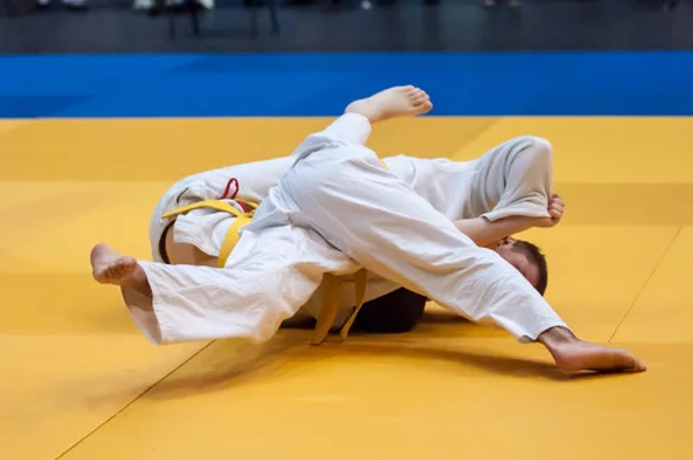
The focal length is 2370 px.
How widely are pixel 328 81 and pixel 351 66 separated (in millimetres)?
1440

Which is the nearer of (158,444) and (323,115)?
(158,444)

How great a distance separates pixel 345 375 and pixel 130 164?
621cm

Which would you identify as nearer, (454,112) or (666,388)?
(666,388)

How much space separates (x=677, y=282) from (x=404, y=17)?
577 inches

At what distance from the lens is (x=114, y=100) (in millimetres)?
17781

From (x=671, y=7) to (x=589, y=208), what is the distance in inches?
434

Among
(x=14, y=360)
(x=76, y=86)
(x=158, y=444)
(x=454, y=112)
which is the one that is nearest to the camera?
(x=158, y=444)

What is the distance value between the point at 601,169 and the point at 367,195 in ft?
17.0

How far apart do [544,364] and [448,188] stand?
4.01 feet

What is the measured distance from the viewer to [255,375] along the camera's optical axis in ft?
23.4

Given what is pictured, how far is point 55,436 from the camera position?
20.8 feet

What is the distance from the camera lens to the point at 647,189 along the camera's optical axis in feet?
37.3

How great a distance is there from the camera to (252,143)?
13768 mm

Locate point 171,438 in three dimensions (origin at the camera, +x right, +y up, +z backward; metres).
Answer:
(-0.46, -0.55, -6.26)

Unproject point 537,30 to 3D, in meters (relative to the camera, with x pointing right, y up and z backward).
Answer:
(1.77, 1.84, -21.89)

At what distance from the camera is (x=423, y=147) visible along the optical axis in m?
13.4

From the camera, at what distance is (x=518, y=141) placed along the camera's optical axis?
7698mm

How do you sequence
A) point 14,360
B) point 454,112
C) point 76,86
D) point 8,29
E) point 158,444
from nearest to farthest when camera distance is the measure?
point 158,444 → point 14,360 → point 454,112 → point 76,86 → point 8,29

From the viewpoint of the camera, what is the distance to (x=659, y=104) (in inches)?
634

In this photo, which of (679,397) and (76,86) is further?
(76,86)

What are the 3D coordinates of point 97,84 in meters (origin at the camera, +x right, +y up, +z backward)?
(-2.03, 1.19, -19.33)

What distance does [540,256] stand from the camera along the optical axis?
7.84 m
